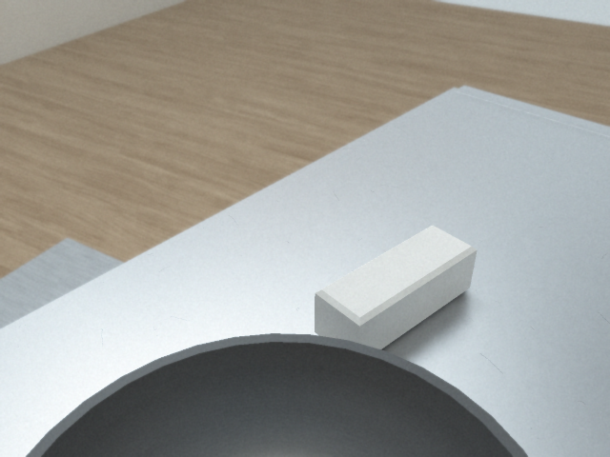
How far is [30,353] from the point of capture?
0.188 meters

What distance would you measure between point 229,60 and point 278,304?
3.515 metres

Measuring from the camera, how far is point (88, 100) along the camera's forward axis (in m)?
3.081

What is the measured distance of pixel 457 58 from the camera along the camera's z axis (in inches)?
140.30

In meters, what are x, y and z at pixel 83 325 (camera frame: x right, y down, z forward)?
(-0.071, 0.031, 0.198)

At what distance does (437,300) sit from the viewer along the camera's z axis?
19.8cm

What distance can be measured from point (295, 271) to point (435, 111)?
0.156 m

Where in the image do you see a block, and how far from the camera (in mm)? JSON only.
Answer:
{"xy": [396, 289], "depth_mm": 183}

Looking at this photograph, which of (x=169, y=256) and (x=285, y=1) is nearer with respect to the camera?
(x=169, y=256)

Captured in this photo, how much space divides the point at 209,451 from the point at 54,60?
12.577ft

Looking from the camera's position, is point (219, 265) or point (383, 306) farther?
point (219, 265)

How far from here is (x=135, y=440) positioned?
144 millimetres

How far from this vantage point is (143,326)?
0.198m

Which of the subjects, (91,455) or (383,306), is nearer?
(91,455)

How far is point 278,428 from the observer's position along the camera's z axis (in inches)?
6.05

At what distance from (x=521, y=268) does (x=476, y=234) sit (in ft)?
0.079

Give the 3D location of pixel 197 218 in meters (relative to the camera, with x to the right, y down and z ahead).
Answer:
(-0.381, -0.036, 2.203)

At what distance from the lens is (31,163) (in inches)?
100.21
